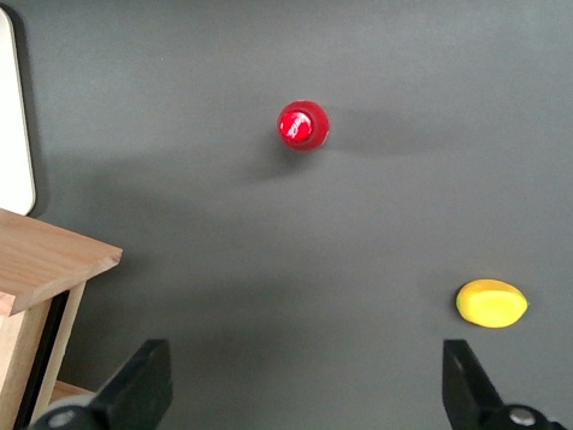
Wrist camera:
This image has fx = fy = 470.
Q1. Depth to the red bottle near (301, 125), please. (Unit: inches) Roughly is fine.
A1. 16

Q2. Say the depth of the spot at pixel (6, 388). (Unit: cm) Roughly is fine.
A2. 37

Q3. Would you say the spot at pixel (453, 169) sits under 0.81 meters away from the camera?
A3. yes

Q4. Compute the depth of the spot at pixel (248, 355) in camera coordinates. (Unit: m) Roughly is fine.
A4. 0.64

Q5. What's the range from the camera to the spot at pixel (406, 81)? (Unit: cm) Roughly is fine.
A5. 55

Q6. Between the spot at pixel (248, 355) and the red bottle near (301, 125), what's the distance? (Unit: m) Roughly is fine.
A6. 0.35

